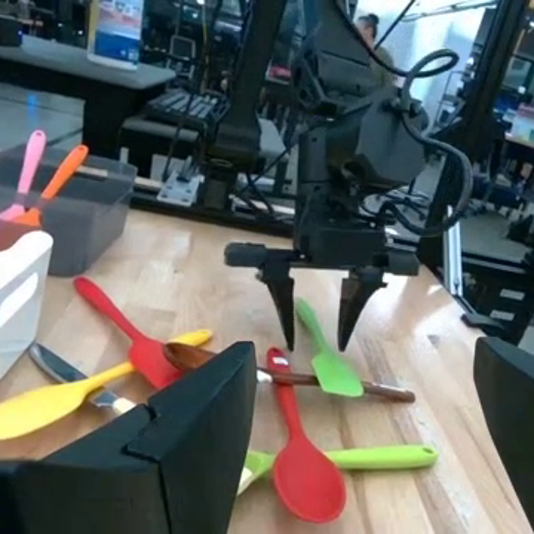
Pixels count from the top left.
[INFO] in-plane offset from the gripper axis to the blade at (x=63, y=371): 19.5 cm left, 12.9 cm down
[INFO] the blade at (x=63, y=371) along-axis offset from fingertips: 20.1 cm
